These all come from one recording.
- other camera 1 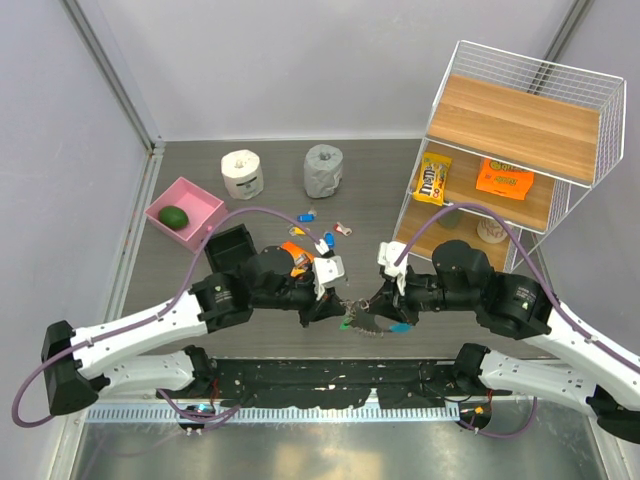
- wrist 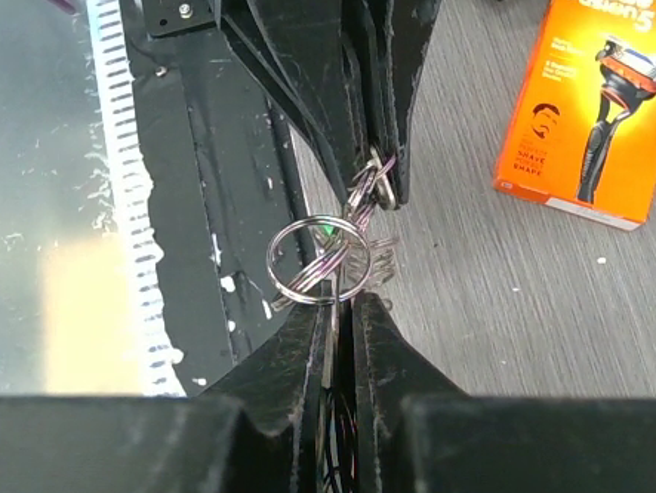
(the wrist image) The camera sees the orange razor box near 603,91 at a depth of 384 mm.
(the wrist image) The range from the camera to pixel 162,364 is 410 mm.
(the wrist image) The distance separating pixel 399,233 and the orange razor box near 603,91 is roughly 170 mm.
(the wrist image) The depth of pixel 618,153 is 376 mm.
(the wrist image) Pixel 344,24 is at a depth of 153 mm.
